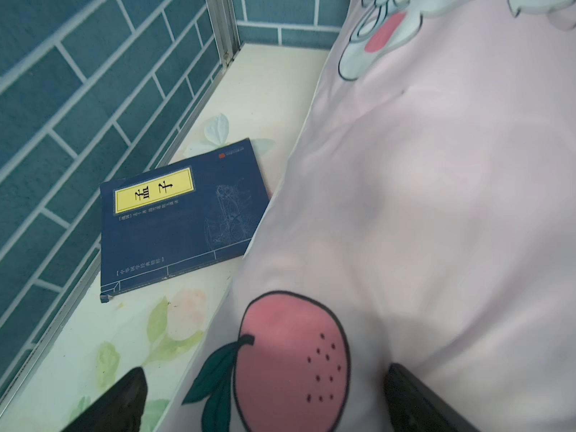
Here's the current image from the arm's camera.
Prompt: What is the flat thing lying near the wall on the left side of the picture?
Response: It is a dark blue book with a yellow title label bearing Chinese characters.

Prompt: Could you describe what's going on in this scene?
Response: A dark blue book with a yellow label lies on a pale surface with a floral print, next to a blue-green brick-patterned wall. A light pink fabric item with cartoon-style prints, including a large pink fruit, fills much of the right side. Dark gripper tips poke in at the bottom edge.

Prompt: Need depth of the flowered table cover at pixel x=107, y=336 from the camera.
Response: 21.6 cm

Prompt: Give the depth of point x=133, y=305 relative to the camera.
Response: 22.7 cm

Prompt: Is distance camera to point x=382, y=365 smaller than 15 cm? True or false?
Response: True

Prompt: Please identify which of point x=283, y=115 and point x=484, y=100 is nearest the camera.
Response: Point x=484, y=100

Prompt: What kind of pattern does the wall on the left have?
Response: It has a brick-like pattern of blue-green rectangles separated by pale lines.

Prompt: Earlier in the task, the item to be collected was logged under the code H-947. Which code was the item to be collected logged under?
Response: H-947

